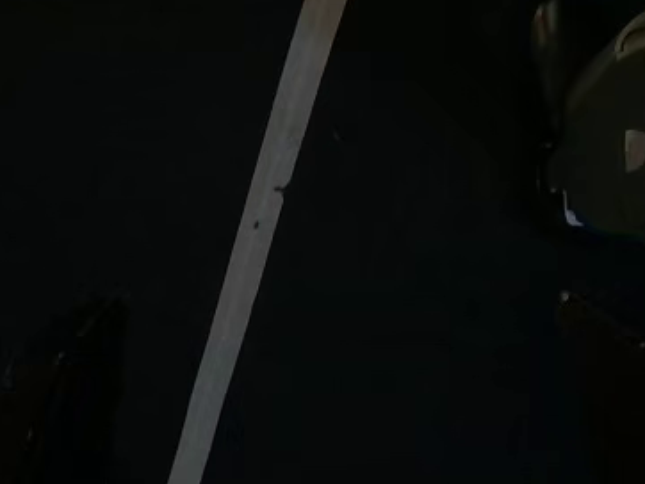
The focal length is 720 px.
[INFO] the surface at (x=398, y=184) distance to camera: 61.0 centimeters
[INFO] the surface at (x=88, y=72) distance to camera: 58.6 centimeters
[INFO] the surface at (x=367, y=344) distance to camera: 65.0 centimeters
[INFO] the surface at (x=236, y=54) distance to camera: 57.9 centimeters
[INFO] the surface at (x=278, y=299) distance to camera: 64.0 centimeters
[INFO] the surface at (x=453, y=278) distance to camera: 62.5 centimeters
